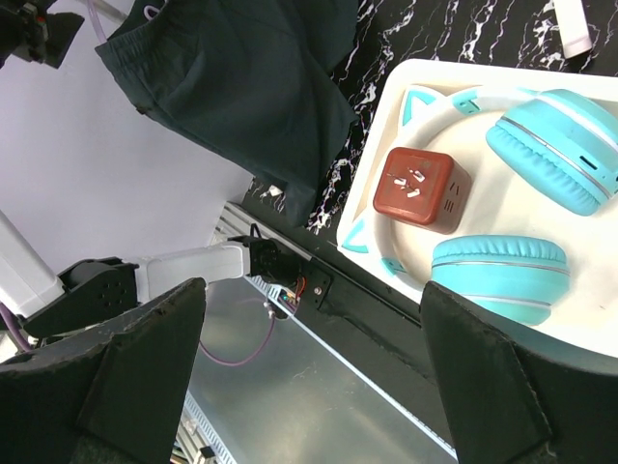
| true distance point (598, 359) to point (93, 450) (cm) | 10.2 |
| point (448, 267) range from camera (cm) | 25.2 |
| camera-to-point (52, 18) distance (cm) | 43.5 |
